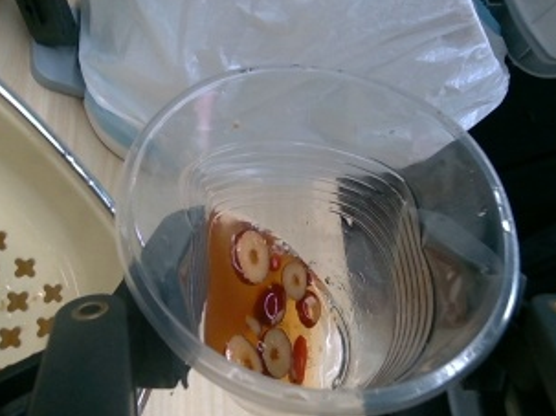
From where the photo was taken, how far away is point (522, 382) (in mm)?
69

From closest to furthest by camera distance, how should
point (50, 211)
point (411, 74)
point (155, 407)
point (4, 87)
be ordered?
point (4, 87)
point (50, 211)
point (411, 74)
point (155, 407)

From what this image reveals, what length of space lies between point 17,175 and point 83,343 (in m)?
0.098

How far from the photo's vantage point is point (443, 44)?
185mm

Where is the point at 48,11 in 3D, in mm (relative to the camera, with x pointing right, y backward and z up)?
(-141, -240, 121)

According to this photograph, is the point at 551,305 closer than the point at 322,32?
Yes

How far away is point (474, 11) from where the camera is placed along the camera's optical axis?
17.8 centimetres

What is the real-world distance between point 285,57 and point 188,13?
5.2 cm

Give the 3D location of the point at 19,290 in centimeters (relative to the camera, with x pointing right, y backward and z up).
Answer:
(-8.5, -12.8, -2.7)

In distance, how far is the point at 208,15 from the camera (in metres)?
0.186

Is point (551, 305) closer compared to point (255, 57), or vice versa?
point (551, 305)

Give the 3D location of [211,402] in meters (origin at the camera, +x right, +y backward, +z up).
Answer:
(-0.050, -0.298, -0.147)

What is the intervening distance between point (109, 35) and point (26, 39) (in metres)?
0.085

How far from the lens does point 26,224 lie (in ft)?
0.445

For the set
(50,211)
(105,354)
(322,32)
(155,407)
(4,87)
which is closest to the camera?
(105,354)

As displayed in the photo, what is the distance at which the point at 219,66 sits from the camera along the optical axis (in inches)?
7.72

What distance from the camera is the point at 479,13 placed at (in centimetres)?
28.9

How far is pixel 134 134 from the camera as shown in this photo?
0.256 meters

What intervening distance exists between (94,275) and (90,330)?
9.3cm

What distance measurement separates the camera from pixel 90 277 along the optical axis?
0.147 metres

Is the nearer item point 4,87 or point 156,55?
point 4,87

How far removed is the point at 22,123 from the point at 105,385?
0.100 metres
